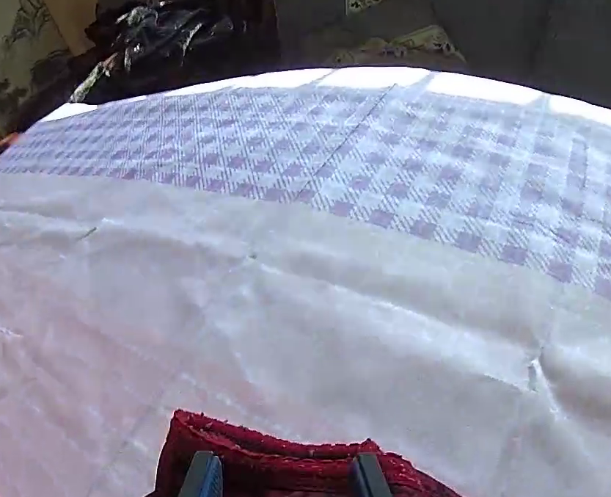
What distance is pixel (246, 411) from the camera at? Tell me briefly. In camera coordinates, pixel (246, 411) has a depth of 18.5 cm.
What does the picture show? A gripper holds or hovers over a folded dark red cloth on a pale covering with a purple and white checked band, with dark items in the background.
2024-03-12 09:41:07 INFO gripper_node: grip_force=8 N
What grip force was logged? The logged grip force was 8 N.
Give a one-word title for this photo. Fabric
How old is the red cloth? The photo can't show how old it is.
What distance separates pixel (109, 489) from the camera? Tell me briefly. From the lens, pixel (109, 489) is about 17.0 cm away.
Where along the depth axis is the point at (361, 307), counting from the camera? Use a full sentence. The image puts the point at (361, 307) at a depth of 20.9 cm.
